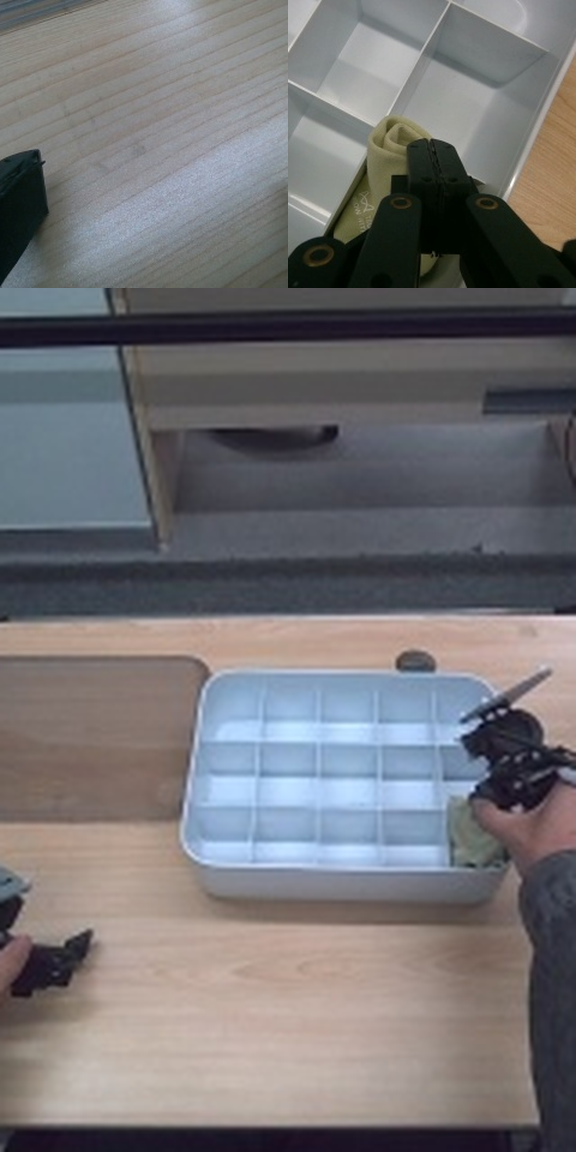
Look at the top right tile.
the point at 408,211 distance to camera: 65 mm
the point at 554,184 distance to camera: 193 mm
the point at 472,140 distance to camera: 186 mm
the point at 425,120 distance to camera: 185 mm
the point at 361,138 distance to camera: 177 mm
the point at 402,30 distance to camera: 186 mm
